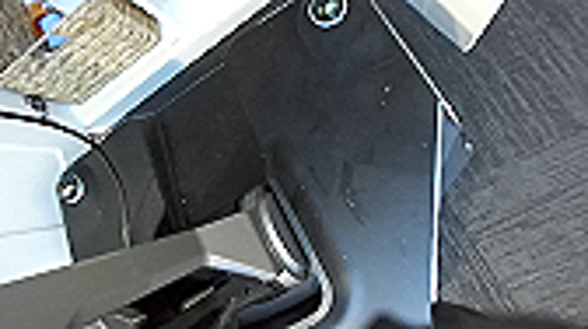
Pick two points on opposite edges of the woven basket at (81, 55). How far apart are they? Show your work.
True size ≈ 16.5 cm
Edges: (61, 30), (104, 85)
Size in pixels = √((104 - 61)² + (85 - 30)²) = 70 px
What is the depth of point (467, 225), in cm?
62.3
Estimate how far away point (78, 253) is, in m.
0.552
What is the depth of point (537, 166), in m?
0.588
